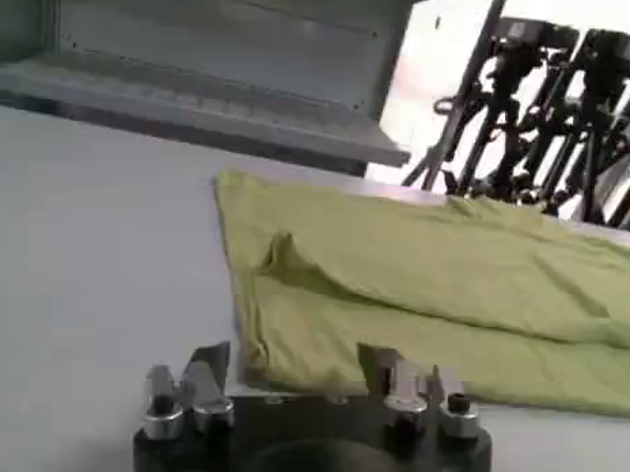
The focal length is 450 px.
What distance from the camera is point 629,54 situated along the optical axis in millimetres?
1177

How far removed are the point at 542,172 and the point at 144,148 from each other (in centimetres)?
118.5

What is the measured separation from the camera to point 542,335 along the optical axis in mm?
335

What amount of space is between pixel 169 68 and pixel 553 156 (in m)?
1.082

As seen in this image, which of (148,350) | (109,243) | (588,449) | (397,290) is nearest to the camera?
(148,350)

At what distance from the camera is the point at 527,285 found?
41.0 cm

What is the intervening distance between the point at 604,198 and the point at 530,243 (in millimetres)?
1225

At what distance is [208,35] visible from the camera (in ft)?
3.821

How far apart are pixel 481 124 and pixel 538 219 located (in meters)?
0.739

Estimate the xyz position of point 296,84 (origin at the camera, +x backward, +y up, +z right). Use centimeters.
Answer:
(-125.7, 42.1, -5.4)

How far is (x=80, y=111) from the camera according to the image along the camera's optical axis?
3.777 feet

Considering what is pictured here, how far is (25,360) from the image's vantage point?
7.50 inches

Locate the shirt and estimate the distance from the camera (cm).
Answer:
[446, 296], 35.2 cm

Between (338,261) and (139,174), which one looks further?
(139,174)

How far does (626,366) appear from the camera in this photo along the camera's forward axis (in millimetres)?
331

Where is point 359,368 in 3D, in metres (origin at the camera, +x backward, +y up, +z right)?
(-0.251, -0.074, 0.024)

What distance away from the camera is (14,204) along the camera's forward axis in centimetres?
30.2

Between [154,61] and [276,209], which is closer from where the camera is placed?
[276,209]
